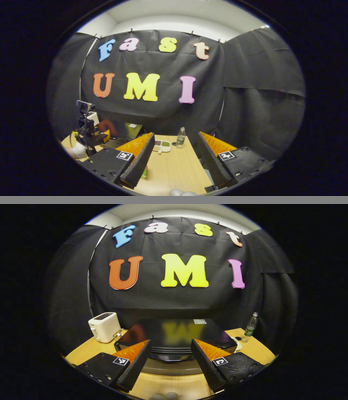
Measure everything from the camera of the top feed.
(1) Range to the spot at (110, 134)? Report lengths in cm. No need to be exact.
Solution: Approximately 37 cm.
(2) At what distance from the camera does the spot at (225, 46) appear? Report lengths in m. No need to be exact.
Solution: Around 0.78 m.
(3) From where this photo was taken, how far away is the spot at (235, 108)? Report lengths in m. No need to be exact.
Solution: About 0.69 m from the camera.
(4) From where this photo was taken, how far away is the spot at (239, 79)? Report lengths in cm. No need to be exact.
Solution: Estimated at 64 cm.
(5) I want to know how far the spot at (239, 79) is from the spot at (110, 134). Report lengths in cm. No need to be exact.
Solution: About 112 cm.
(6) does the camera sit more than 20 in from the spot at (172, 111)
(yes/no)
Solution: yes
